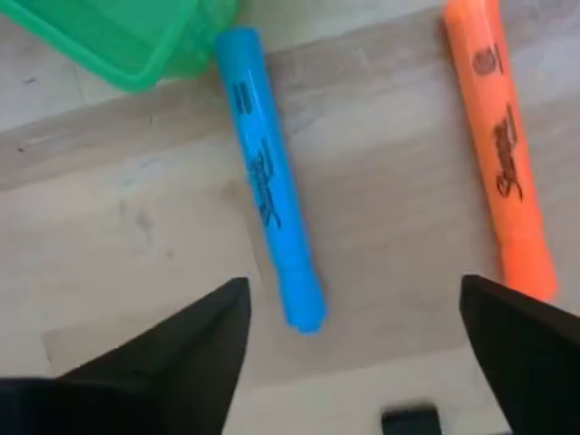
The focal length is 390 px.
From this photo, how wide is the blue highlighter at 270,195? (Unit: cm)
1.8
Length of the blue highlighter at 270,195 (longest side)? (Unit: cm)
12.4
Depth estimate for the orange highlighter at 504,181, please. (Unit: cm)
14.7
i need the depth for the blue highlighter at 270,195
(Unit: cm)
15.7
